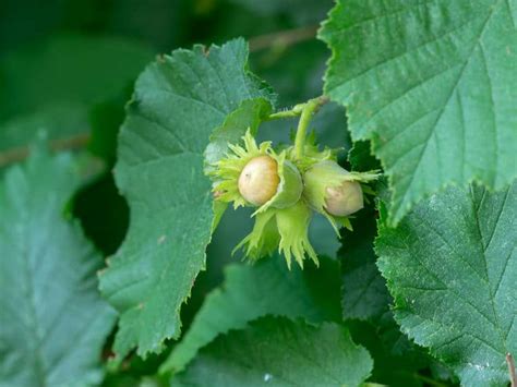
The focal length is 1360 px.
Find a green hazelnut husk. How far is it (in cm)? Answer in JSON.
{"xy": [335, 189], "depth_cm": 44.9}
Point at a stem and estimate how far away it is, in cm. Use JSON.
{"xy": [305, 122], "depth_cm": 45.9}
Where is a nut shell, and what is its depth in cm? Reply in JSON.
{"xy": [259, 180], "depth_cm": 44.7}
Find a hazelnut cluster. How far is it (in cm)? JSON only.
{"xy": [286, 194], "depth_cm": 45.1}
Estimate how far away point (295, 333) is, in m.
0.512
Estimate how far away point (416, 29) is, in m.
0.436
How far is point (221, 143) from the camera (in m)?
0.472
